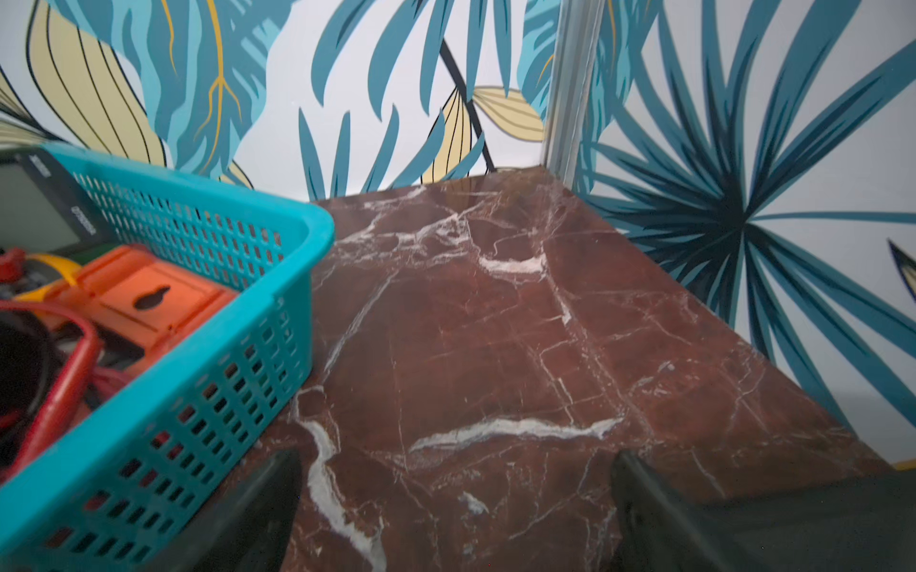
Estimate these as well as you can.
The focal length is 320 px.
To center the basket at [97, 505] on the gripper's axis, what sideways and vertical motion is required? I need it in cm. left 13.0 centimeters, down 3.3 centimeters
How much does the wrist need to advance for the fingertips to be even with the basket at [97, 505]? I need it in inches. around 0.3 inches
